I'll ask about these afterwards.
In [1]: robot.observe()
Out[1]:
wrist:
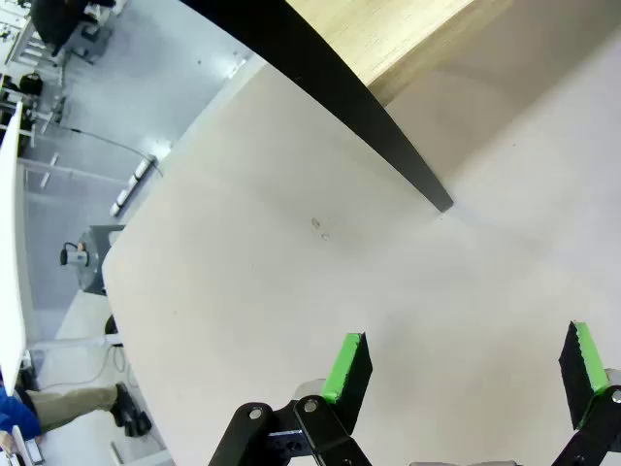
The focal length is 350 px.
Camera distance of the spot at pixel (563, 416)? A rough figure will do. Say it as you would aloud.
seven inches
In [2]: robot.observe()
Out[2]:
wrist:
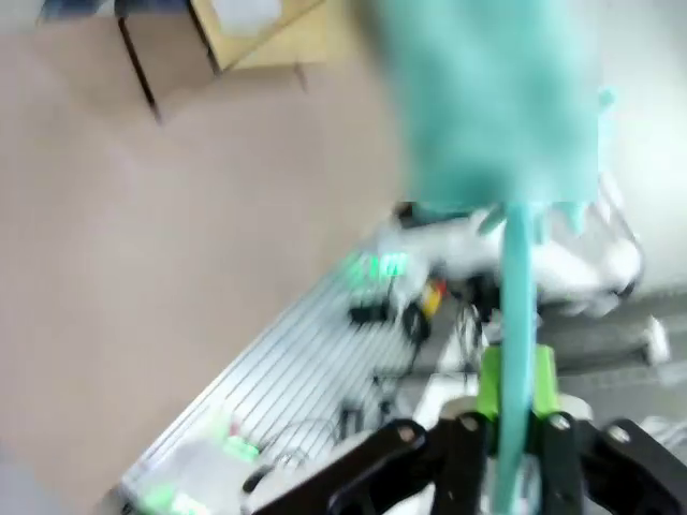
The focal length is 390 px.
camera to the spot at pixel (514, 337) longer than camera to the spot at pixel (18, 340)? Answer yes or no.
no
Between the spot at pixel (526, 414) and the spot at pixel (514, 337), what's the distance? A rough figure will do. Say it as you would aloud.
one inch
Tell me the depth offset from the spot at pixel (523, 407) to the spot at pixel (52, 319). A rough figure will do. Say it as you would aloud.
nine inches
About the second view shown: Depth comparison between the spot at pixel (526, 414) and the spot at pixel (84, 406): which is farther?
the spot at pixel (84, 406)
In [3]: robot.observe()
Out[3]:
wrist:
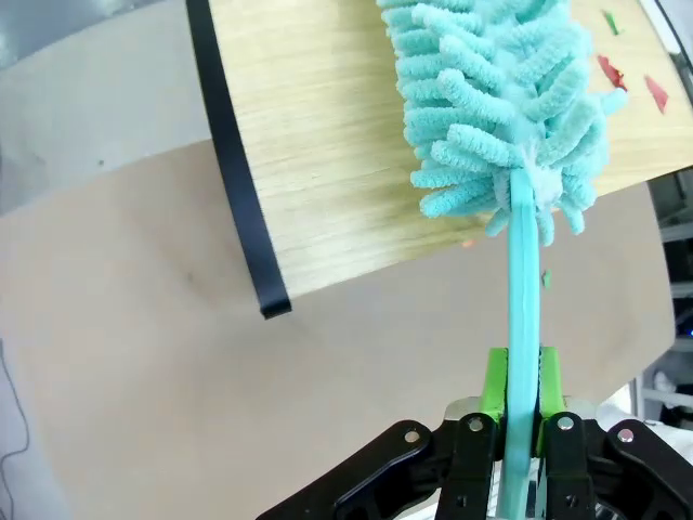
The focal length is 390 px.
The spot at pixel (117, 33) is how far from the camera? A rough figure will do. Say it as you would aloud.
thirty-six inches
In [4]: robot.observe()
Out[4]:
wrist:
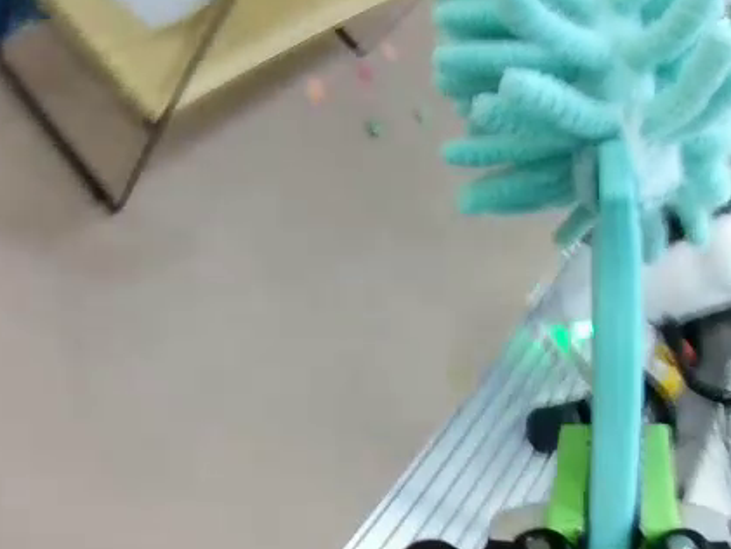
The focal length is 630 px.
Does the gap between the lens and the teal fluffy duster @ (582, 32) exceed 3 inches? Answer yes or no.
yes
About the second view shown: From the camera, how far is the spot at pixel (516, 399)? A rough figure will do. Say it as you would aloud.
four inches
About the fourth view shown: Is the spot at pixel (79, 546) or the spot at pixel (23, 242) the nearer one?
the spot at pixel (79, 546)
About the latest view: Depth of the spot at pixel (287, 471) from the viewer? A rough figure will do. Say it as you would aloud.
twenty-four inches
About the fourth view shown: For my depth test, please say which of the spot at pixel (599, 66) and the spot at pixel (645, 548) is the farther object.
the spot at pixel (599, 66)
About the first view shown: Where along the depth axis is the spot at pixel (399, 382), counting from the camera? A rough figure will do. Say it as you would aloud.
eight inches
